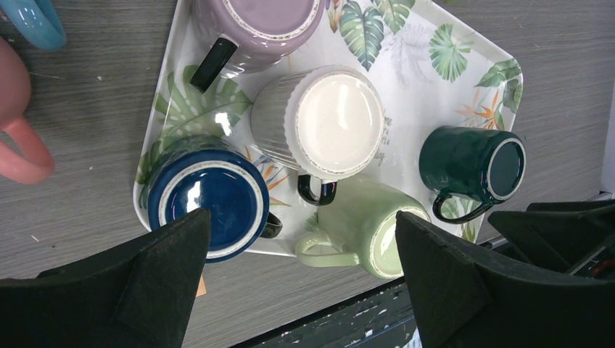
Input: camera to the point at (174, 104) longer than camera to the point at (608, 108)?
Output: No.
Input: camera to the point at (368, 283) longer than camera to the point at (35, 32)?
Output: Yes.
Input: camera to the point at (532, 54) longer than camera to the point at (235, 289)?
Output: Yes.
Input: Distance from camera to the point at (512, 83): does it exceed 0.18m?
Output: Yes.
